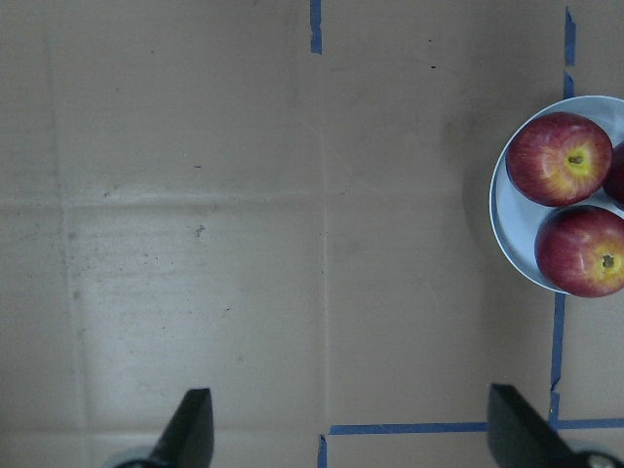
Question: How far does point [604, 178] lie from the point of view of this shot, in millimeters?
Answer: about 370 millimeters

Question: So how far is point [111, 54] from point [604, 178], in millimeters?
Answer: about 447 millimeters

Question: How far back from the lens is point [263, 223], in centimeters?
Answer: about 44.0 centimeters

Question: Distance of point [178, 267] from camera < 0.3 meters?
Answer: no

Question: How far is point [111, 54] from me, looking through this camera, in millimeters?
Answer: about 422 millimeters

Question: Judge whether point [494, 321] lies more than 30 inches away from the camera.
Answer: no

